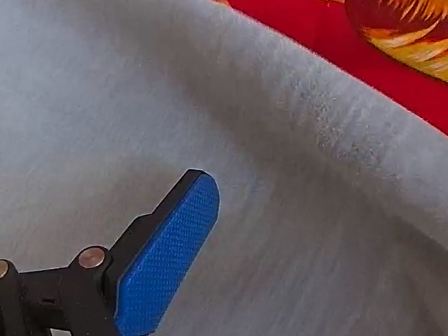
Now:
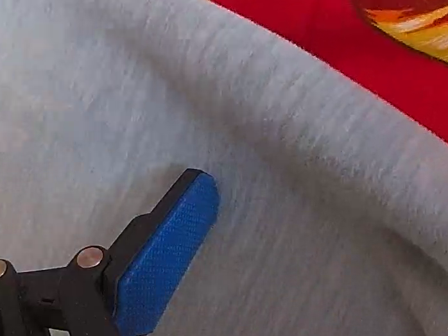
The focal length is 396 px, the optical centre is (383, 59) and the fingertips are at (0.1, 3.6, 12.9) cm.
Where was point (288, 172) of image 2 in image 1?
[297, 157]
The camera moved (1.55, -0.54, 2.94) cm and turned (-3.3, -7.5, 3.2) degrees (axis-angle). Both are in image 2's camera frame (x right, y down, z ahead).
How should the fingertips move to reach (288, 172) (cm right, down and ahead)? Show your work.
Same point in image 1: (297, 157)
Lens distortion: small
Corrected for the turn = (297, 157) rotated by (3.3, 7.5, -3.2) degrees = (356, 135)
Disparity in x = 356 - 288 = 68 px
Pixels from centre = 356 - 383 = -27 px
Depth = (focal length * move right - pixels from centre * move ahead) / disparity = (396 * 1.55 - (-27) * 2.94) / 68 = (613.8 - (-79.38)) / 68 = 693.18 / 68 = 10.2 cm
Right of the camera: about -2.6 cm
Down from the camera: about 3.1 cm
Offset = (right, down, depth) - fingertips = (-2.6, 3.1, 10.2) - (0.1, 3.6, 12.9) = (-2.7, -0.5, -2.7) cm
Would closing now pinch that exact spot? maybe
